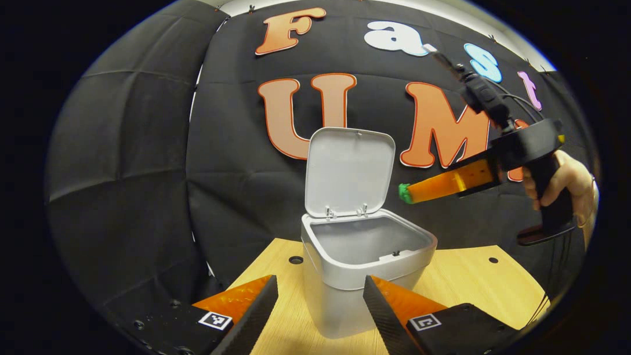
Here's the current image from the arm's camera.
Prompt: Next, the distance between the grey desktop bin at pixel 350,268 and the point at 265,300. I need it in centimetres.
Response: They're about 14.4 centimeters apart.

Prompt: Need depth of the grey desktop bin at pixel 350,268 from the camera. I need it in centimetres.
Response: Looks like 21.2 centimeters.

Prompt: Pick the farther one: the point at 265,283 or the point at 437,263.
Response: Looks like the point at 437,263.

Prompt: The point at 211,147 — depth (centimetres)?
Response: 61.1 centimeters from the camera.

Prompt: Please compare the point at 176,133 and the point at 265,300 and say which is nearer to the camera.
Response: Closer: the point at 265,300

Prompt: How far away does the point at 395,130 sit from the point where this was shot (centimetres)?
Response: Roughly 52.5 centimeters from the viewpoint.

Prompt: What depth would a depth sensor at the camera report for the point at 264,98 (centimetres)?
Response: 57.7 centimeters, roughly.

